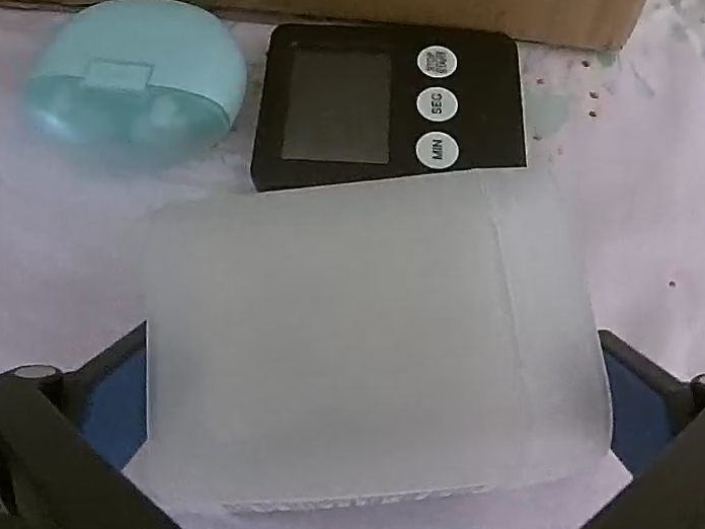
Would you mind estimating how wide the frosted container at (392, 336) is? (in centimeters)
7.5
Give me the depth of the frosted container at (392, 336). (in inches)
4.8
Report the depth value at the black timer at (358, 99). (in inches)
7.7
